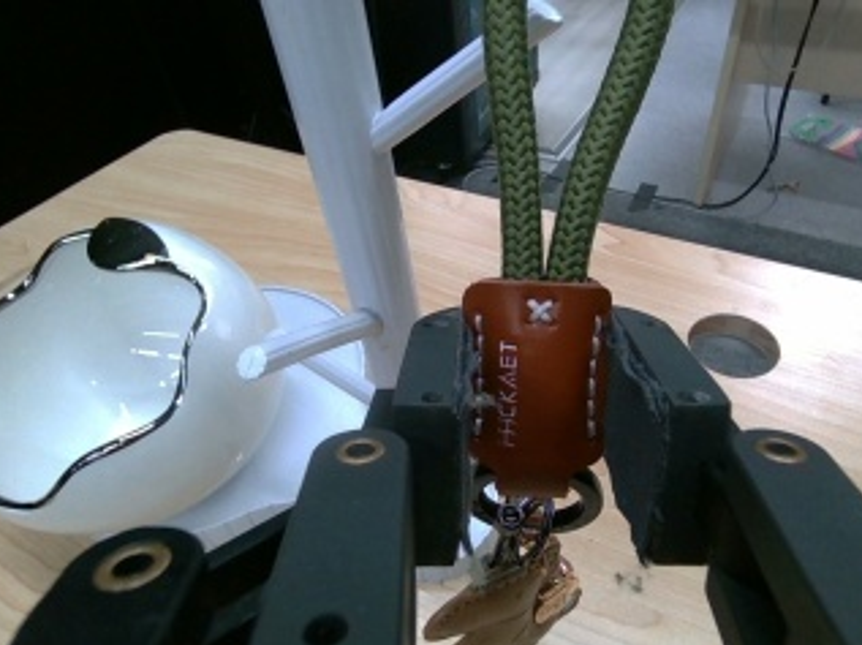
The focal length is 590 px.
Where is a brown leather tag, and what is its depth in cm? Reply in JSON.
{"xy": [534, 319], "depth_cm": 9.3}
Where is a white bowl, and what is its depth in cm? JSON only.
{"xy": [107, 415], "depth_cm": 29.6}
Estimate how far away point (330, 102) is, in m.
0.124
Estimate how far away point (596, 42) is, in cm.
230.4
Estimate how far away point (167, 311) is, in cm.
29.0
